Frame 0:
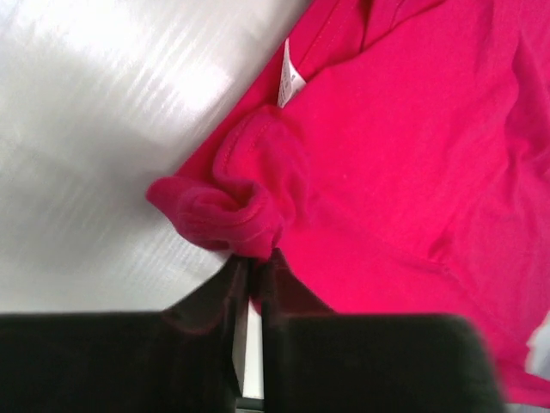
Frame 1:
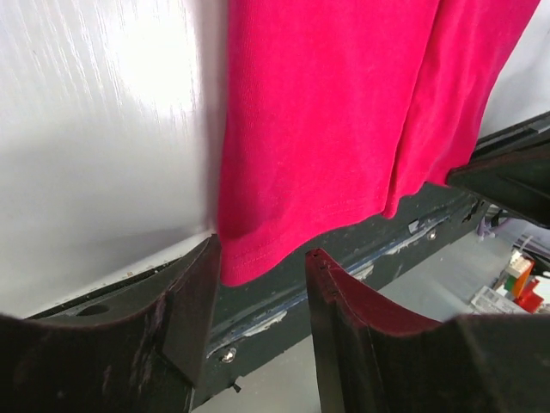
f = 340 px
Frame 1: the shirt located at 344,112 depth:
6.4 in
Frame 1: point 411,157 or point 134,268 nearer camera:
Point 134,268
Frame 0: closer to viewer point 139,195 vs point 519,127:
Point 139,195
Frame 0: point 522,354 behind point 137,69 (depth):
13.7 in
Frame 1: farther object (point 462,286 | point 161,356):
Point 462,286
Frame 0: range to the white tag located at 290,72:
6.0 in
